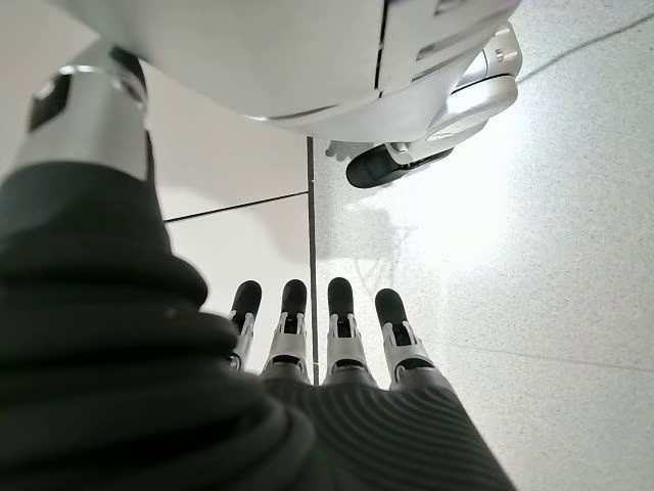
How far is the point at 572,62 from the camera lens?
0.469 meters

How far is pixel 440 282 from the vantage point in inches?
22.51

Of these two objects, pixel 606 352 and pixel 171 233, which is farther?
pixel 606 352

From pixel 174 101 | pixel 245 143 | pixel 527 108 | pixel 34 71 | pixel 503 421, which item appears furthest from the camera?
pixel 503 421

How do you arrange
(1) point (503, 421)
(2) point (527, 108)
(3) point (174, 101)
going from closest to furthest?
(3) point (174, 101)
(2) point (527, 108)
(1) point (503, 421)

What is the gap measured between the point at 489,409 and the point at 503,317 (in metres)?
0.176

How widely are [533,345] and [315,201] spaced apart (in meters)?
0.442

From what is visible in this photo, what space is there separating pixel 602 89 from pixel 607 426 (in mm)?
529

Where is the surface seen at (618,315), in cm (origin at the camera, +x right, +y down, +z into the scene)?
(47.9, 13.6, 50.6)

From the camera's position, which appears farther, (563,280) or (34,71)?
(563,280)

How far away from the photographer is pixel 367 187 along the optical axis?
567mm

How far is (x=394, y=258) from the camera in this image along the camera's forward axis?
1.928 ft

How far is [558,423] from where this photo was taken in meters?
0.559

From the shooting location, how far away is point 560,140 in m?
0.488

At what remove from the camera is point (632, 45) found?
1.463 feet

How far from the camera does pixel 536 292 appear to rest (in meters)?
0.532

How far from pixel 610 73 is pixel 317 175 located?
0.443m

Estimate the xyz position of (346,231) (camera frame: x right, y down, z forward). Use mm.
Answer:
(78, 10, 604)

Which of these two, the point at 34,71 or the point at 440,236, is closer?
the point at 34,71

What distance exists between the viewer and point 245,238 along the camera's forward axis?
0.358 meters

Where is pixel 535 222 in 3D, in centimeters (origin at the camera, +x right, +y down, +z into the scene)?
(36.0, -0.6, 51.5)

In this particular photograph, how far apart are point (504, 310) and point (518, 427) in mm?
215

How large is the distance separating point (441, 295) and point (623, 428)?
0.344m
